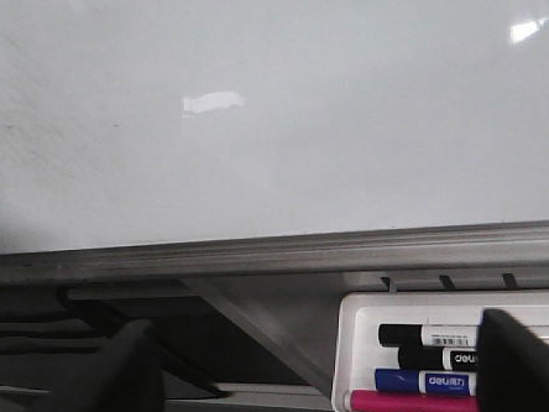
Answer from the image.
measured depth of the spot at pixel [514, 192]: 25 cm
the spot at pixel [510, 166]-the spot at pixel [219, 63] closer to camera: The spot at pixel [510, 166]
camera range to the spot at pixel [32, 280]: 39 cm
